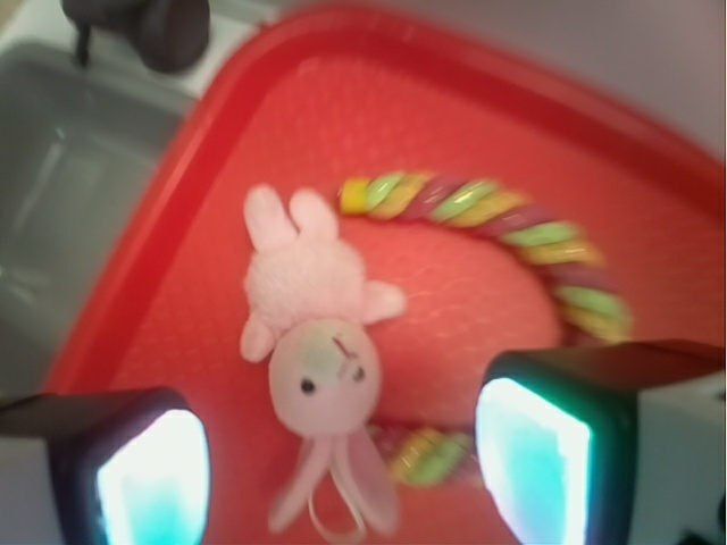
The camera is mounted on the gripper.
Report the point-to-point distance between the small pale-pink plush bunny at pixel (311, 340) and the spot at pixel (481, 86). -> approximately 0.123m
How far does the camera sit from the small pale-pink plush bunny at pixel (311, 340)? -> approximately 0.101m
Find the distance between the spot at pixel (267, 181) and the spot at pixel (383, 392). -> approximately 0.095m
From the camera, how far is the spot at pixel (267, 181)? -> approximately 0.153m
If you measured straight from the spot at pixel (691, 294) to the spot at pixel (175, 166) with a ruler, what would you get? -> approximately 0.209m
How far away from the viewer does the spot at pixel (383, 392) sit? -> approximately 0.136m
